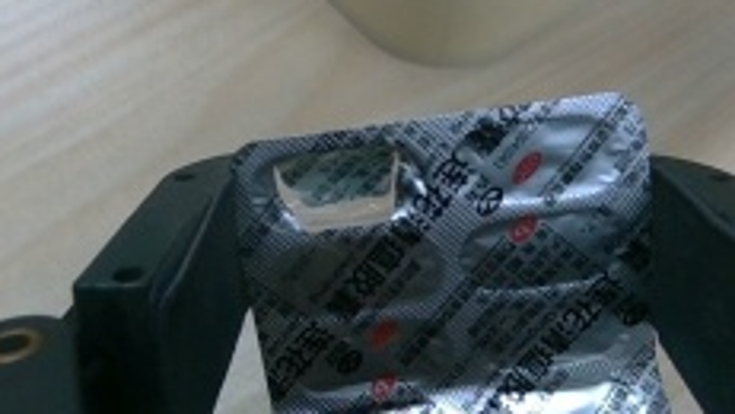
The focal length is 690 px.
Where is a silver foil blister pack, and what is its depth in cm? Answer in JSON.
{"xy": [443, 230], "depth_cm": 9.2}
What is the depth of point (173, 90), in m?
0.17
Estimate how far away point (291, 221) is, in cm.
9.2
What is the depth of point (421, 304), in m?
0.09
